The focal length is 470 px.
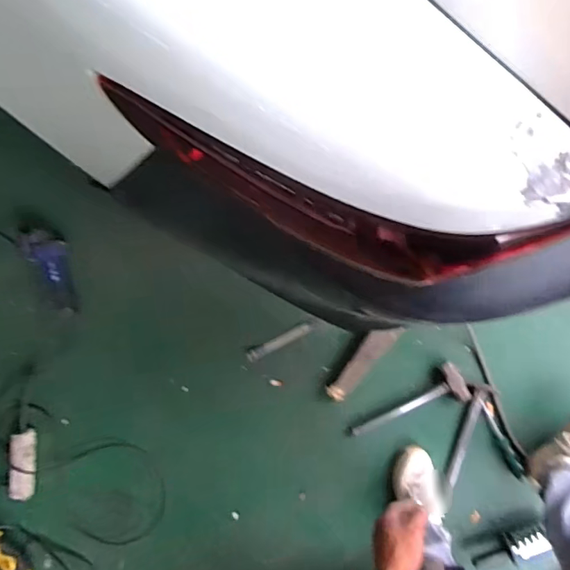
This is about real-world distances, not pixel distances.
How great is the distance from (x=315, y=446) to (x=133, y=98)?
1.112 meters

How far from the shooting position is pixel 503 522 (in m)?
1.189

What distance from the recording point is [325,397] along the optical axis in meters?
1.311

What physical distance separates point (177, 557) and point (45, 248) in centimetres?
97.6

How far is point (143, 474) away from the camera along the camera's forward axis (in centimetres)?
137.9

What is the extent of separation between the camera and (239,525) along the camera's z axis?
1.353m

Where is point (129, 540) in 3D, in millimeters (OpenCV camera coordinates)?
(-453, 751, 1415)

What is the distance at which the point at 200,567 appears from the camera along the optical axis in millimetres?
1380

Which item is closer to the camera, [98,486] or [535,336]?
[535,336]

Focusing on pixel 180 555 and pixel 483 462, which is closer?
pixel 483 462

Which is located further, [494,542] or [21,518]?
[21,518]

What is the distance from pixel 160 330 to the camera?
126.4cm

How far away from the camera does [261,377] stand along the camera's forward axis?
52.88 inches

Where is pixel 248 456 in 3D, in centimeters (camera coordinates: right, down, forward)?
(-10.3, 49.1, 135.6)

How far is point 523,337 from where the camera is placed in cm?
121.2

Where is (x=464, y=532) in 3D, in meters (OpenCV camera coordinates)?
(0.469, 0.646, 1.195)

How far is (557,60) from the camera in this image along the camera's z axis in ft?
0.896

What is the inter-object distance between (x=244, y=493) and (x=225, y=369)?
36.4 centimetres

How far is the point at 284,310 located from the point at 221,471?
19.55 inches

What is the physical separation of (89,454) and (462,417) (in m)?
1.068

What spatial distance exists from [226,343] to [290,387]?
0.220m
